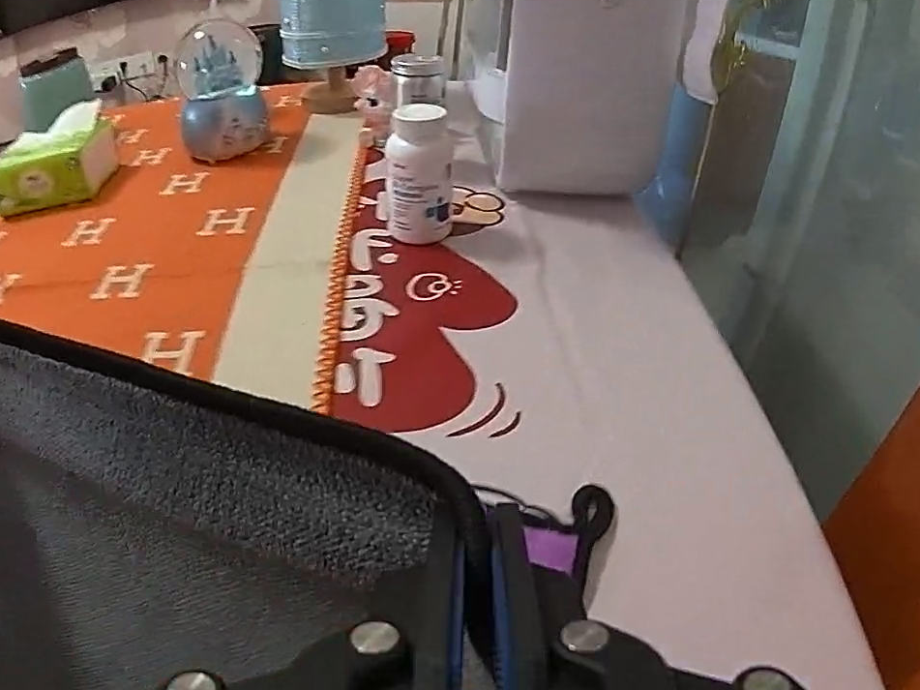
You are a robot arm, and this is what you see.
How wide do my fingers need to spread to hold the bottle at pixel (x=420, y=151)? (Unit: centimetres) roughly 4.8 cm
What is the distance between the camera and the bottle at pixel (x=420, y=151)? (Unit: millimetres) roughly 404 mm
